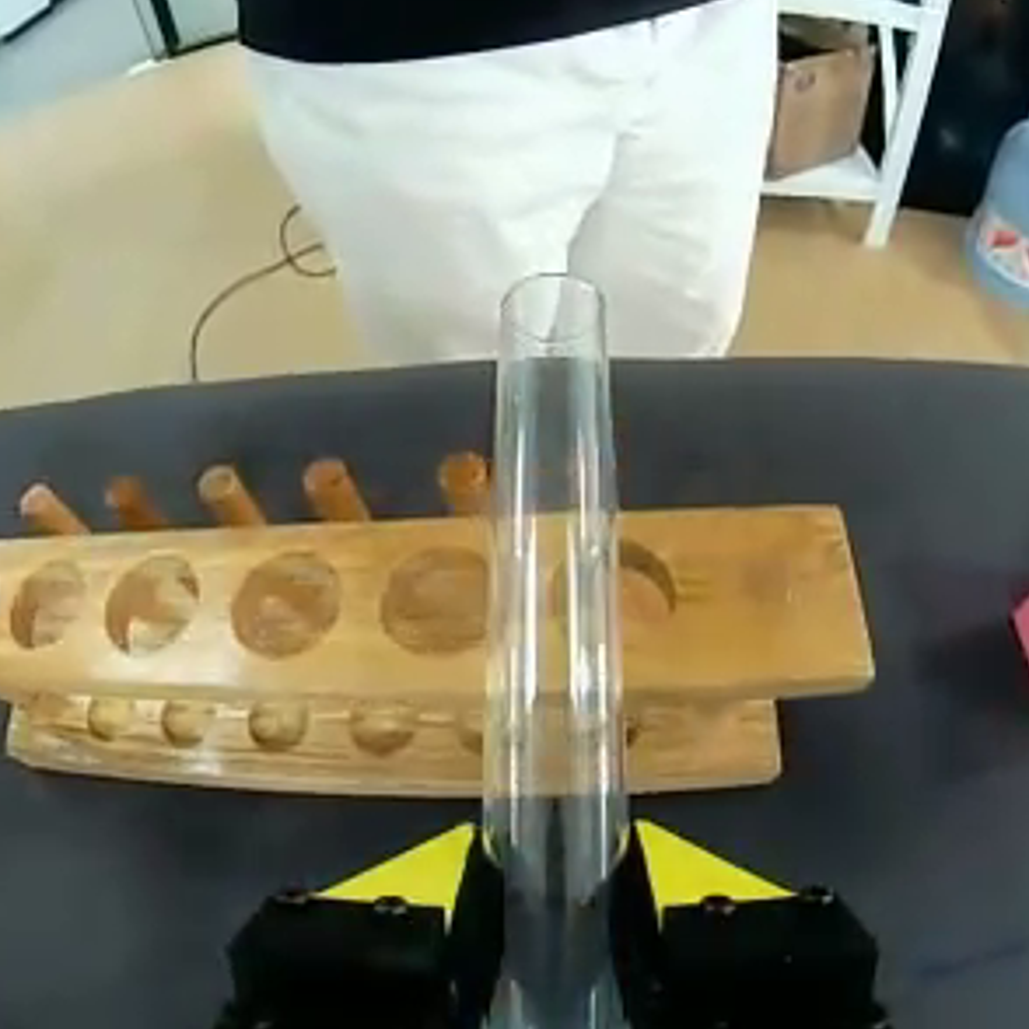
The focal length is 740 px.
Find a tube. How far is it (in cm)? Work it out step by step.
Position in the image: (558, 813)
Endpoints: (488, 848), (621, 848)
Size in pixels = 621 - 488 = 133 px
True size ≈ 1.8 cm
Distance = focal length × true size / size in pixels = 740 × 1.8 / 133 = 10.0 cm
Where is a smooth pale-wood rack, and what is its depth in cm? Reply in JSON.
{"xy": [253, 656], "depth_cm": 12.2}
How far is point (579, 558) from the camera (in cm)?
11.4
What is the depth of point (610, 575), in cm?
11.7
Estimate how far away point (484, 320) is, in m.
0.516
